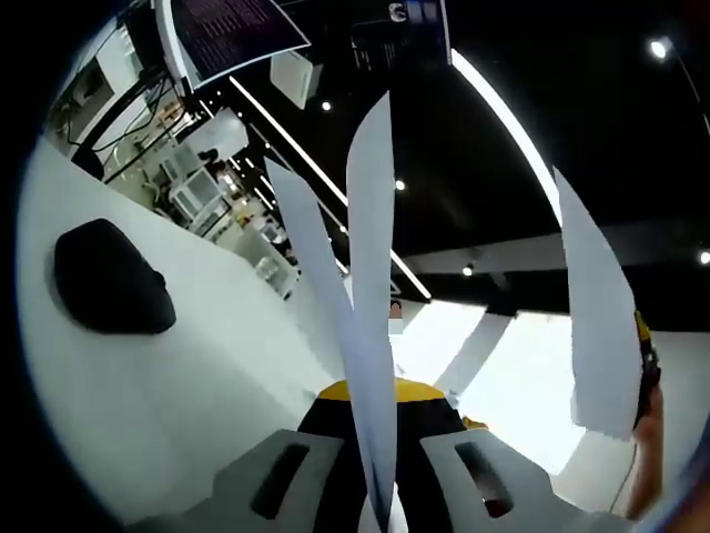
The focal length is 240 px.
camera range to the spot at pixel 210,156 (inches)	90.3
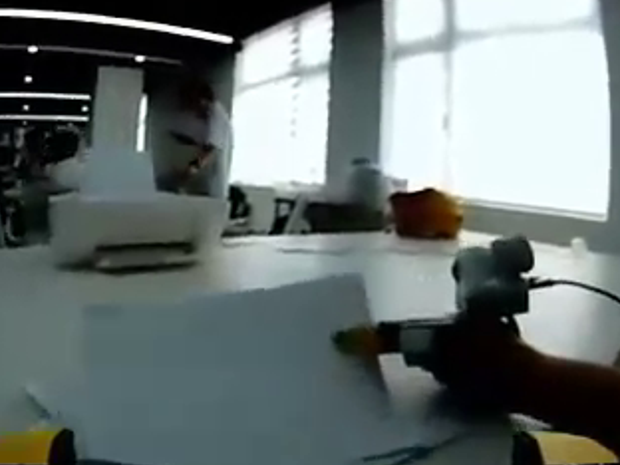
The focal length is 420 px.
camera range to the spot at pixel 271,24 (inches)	163.7
